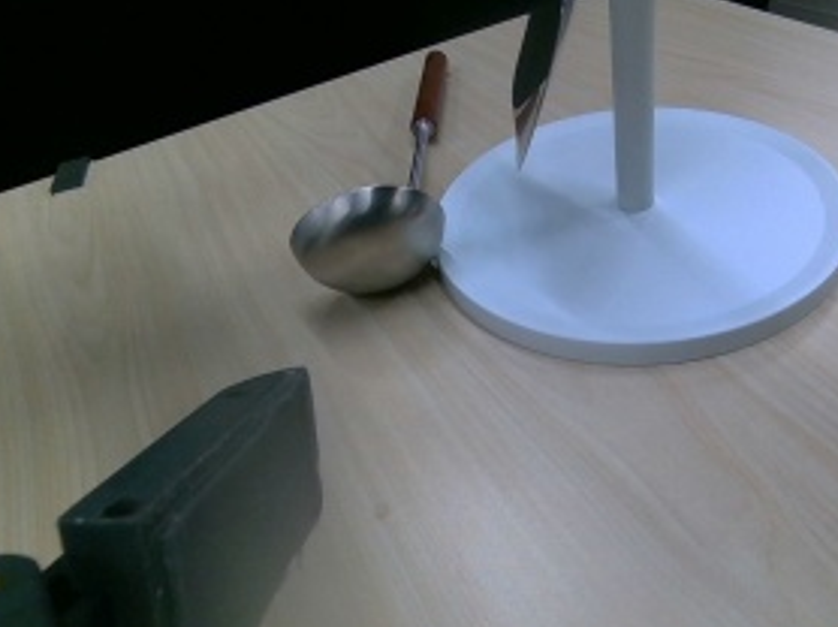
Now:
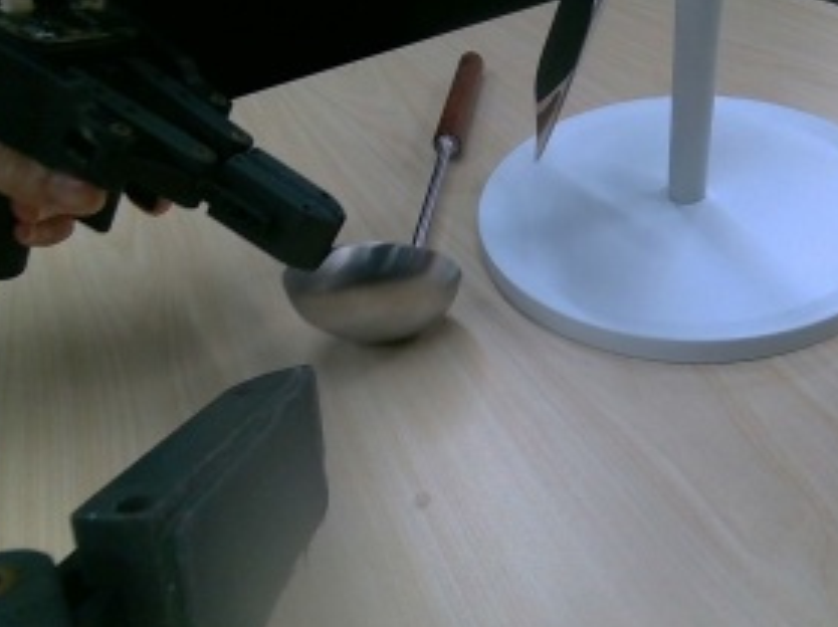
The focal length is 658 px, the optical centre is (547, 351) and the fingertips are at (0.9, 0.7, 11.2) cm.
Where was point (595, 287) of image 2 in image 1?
[549, 296]
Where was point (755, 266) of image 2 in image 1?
[701, 269]
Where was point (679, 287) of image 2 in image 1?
[628, 291]
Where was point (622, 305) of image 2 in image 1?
[575, 313]
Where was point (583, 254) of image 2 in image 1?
[539, 265]
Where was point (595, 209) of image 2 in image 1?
[553, 219]
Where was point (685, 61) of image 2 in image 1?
[624, 74]
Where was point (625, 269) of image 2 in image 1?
[578, 277]
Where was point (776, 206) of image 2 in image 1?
[721, 210]
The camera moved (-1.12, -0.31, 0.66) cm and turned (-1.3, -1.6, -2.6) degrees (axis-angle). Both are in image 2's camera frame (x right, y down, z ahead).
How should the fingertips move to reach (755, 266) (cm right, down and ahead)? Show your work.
Same point in image 1: (701, 269)
Lens distortion: small
Without the rotation = (701, 269) rotated by (1.3, 1.6, 2.6) degrees = (725, 261)
Parallax in x = 725 - 755 = -30 px
Pixels from centre = 725 - 547 = 178 px
Depth = (focal length * move right - pixels from centre * move ahead) / parallax = (658 * (-1.12) - 178 * 0.66) / (-30) = (-736.96 - 117.48) / (-30) = -854.44 / (-30) = 28.5 cm
Right of the camera = (x - centre x) * depth / focal length = (755 - 547) * 28.5 / 658 = 9.0 cm
Down from the camera = (y - centre y) * depth / focal length = (266 - 351) * 28.5 / 658 = -3.7 cm
Offset = (right, down, depth) - fingertips = (9.0, -3.7, 28.5) - (0.9, 0.7, 11.2) = (8.1, -4.4, 17.3) cm
Between the fingers? no
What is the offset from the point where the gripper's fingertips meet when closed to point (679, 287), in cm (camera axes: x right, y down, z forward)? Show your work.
Same point in image 1: (628, 291)
Lens distortion: small
Without the rotation = (628, 291) rotated by (1.3, 1.6, 2.6) degrees = (650, 280)
Parallax in x = 650 - 679 = -29 px
Pixels from centre = 650 - 547 = 103 px
Depth = (focal length * move right - pixels from centre * move ahead) / parallax = (658 * (-1.12) - 103 * 0.66) / (-29) = (-736.96 - 67.98) / (-29) = -804.94 / (-29) = 27.8 cm
Right of the camera = (x - centre x) * depth / focal length = (679 - 547) * 27.8 / 658 = 5.6 cm
Down from the camera = (y - centre y) * depth / focal length = (287 - 351) * 27.8 / 658 = -2.7 cm
Offset = (right, down, depth) - fingertips = (5.6, -2.7, 27.8) - (0.9, 0.7, 11.2) = (4.7, -3.4, 16.6) cm
Between the fingers? no
